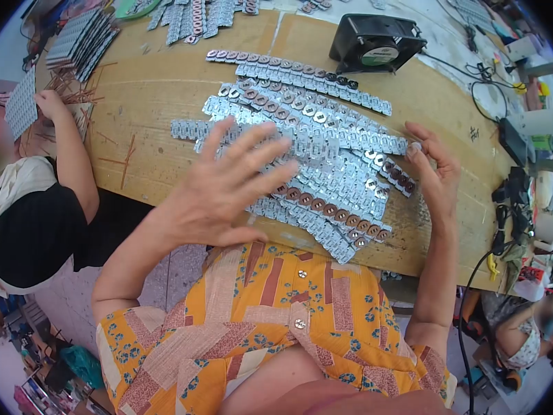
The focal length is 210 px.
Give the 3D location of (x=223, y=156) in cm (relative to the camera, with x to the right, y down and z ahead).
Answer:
(-5.5, -5.4, 21.5)

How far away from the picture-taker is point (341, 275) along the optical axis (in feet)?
0.968

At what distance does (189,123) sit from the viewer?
0.274 m

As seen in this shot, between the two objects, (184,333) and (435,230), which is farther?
(435,230)

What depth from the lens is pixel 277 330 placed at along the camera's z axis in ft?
0.651

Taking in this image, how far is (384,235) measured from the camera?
0.915ft

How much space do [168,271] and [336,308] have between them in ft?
4.080

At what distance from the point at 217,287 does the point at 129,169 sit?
0.887 ft

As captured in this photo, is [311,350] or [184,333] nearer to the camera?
[311,350]

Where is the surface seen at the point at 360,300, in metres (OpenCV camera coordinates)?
(0.112, 0.122, 0.247)

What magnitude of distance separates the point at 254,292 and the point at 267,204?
0.129 meters

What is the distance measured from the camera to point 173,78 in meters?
0.291

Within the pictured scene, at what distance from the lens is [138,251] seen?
0.237 m

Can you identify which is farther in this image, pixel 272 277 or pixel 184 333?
pixel 272 277

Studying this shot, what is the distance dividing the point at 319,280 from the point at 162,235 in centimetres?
21.7

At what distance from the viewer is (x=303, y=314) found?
21.9 centimetres

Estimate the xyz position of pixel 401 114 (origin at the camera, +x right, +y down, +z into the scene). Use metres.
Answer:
(0.207, -0.156, 0.283)

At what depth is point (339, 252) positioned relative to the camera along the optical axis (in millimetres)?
308

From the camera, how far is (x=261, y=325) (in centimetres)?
20.3

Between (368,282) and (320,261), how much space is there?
83mm

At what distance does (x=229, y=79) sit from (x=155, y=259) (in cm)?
28.7

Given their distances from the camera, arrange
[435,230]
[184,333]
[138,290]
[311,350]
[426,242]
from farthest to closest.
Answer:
[426,242] → [138,290] → [435,230] → [184,333] → [311,350]

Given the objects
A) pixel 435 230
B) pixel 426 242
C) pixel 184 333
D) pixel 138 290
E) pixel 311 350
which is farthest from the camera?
pixel 426 242
